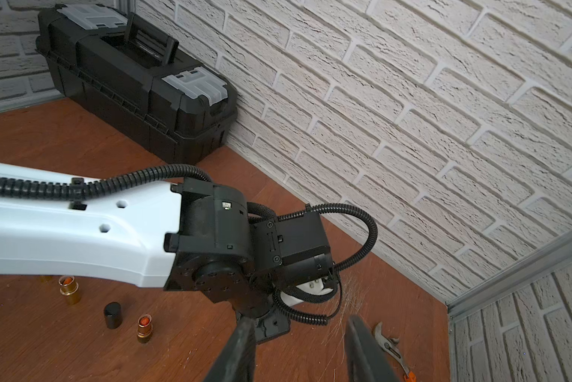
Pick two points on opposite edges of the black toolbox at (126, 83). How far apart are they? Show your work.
Physical size: about 24.2 cm
Edges: (103, 119), (161, 31)
Apparent size = sqrt((161 - 103)^2 + (119 - 31)^2) = 105 px
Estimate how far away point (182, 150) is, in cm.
56.9
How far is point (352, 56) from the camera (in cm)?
54.2
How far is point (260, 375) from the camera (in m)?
0.42
